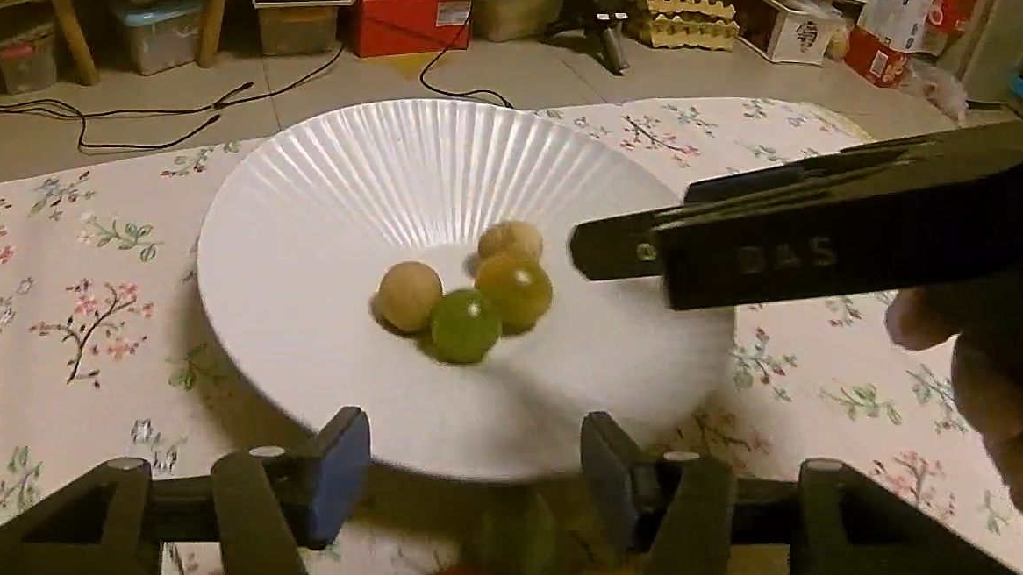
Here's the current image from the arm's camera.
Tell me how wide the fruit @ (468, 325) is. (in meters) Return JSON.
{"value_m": 0.027}
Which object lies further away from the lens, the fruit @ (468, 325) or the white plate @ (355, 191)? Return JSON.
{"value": "white plate"}
